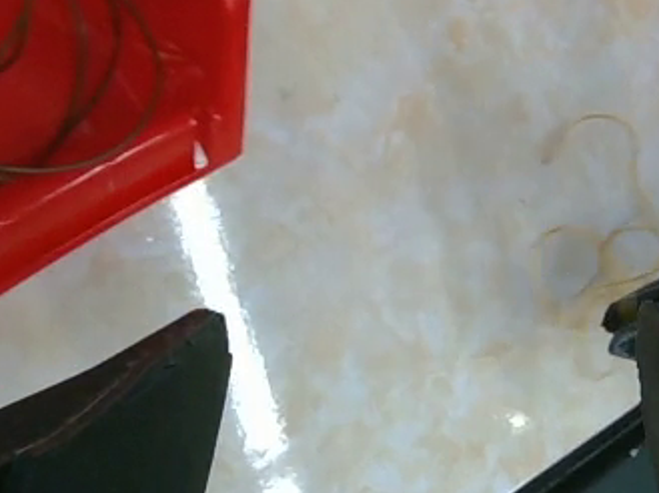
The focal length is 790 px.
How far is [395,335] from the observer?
1.062 ft

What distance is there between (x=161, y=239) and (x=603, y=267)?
232 millimetres

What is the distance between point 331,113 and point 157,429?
21.3 cm

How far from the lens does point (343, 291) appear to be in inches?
12.26

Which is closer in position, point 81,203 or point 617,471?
point 81,203

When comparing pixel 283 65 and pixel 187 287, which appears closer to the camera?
pixel 187 287

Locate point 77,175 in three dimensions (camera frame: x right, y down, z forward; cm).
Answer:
(-6.7, -1.9, 21.8)

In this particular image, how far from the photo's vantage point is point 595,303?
15.34 inches

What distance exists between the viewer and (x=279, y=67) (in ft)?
0.984

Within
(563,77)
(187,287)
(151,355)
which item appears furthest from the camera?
(563,77)

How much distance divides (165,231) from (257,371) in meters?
0.061

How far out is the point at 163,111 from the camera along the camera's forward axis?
233 mm

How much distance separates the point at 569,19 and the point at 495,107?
76 millimetres

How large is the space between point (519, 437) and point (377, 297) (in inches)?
4.10

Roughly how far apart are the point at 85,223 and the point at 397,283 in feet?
0.457

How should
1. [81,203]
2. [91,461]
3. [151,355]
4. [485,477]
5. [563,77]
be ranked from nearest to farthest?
1. [91,461]
2. [151,355]
3. [81,203]
4. [485,477]
5. [563,77]

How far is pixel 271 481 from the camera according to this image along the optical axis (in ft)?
0.959

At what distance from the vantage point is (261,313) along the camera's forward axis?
0.961 feet

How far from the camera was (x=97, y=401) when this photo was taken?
0.101 metres

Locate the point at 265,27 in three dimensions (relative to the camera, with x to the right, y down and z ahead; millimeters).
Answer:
(-24, -83, 298)

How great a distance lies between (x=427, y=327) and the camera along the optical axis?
333 mm

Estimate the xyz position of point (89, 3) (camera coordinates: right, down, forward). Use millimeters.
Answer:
(-76, -78, 257)

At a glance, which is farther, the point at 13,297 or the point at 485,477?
the point at 485,477
